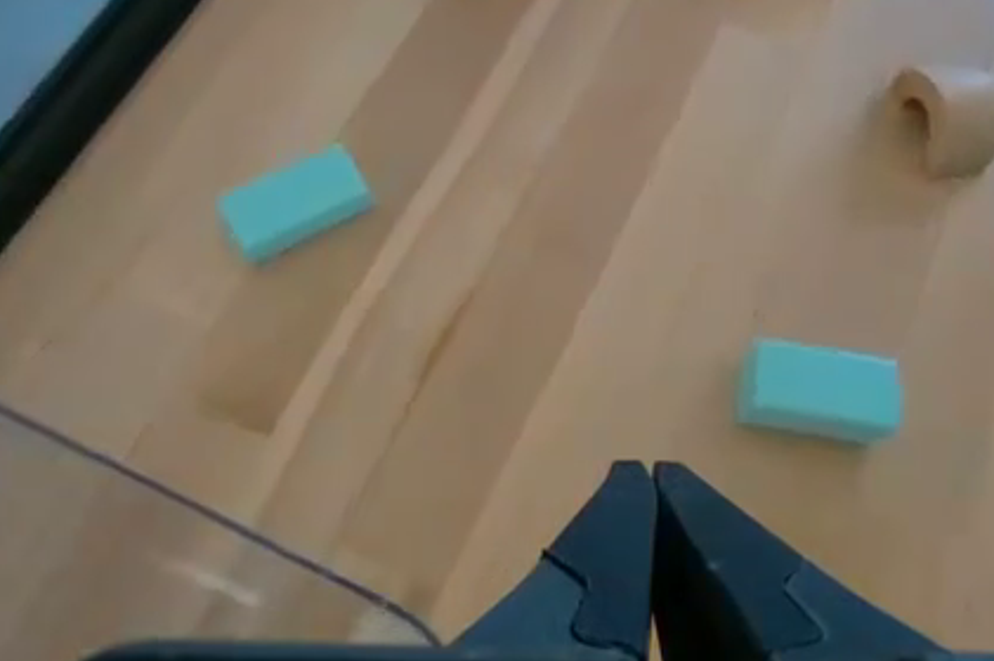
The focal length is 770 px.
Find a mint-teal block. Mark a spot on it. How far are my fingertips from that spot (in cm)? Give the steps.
Where the fingertips would meet: at (651, 499), depth ≈ 11.0 cm
Mint-teal block: at (818, 390), depth ≈ 31.3 cm
Forward = object depth − fingertip depth = 31.3 − 11.0 = 20.3 cm
Right of the fingertips ≈ 8.7 cm
Down from the fingertips ≈ -0.9 cm
Straight-line distance = √(forward² + right² + down²) = √(20.3² + 8.7² + (-0.9)²) = 22.1 cm
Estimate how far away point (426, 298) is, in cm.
34.2
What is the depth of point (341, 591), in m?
0.30
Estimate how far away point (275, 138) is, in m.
0.36
